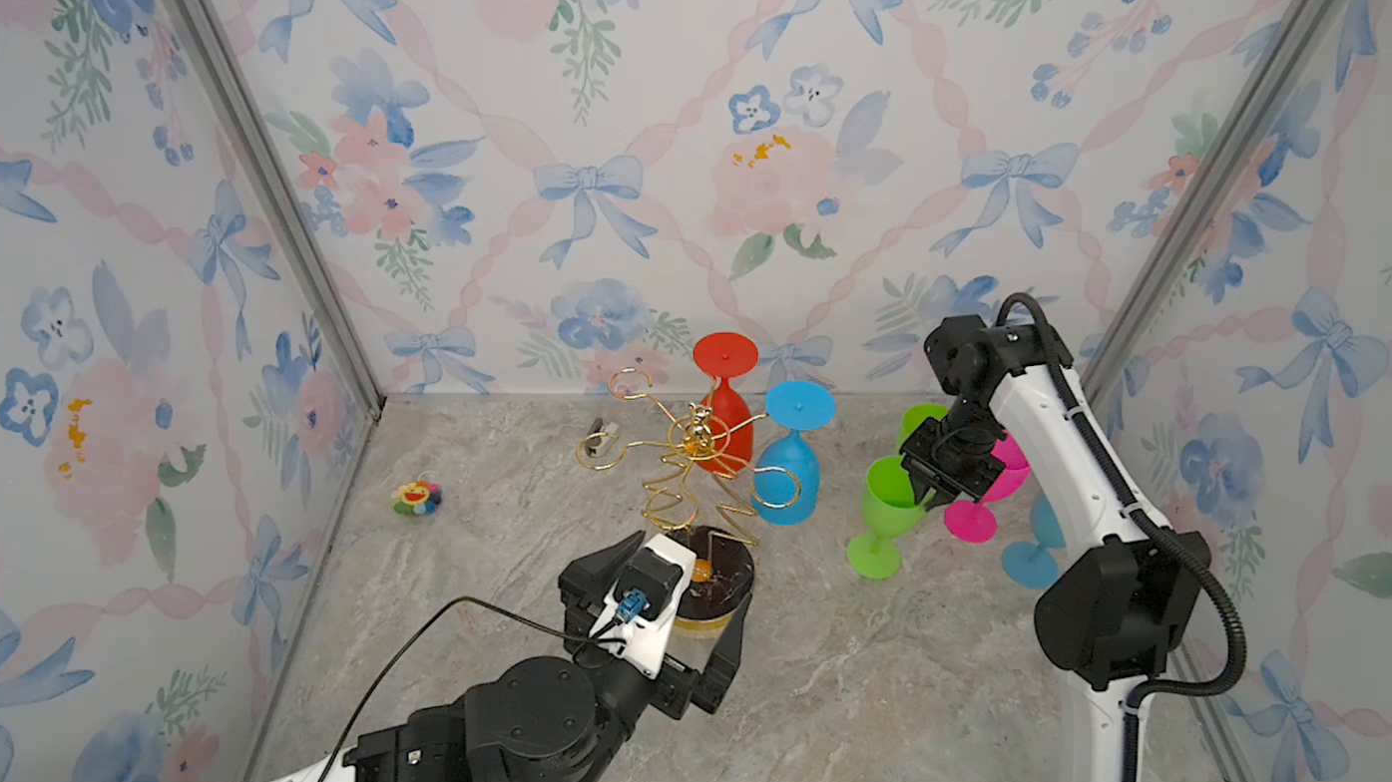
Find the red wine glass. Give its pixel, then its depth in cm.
(722, 356), 86.0 cm
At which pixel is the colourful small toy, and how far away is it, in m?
(416, 499), 1.089 m
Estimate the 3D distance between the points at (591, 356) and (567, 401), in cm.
8.5
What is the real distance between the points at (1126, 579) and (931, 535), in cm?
52.2
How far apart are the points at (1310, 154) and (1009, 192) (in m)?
0.31
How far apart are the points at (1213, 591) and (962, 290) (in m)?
0.71
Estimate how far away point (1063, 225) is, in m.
1.03
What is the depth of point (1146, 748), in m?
0.88
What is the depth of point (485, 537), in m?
1.07
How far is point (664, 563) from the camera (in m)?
0.45
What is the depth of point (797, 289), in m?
1.12
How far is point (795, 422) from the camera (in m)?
0.81
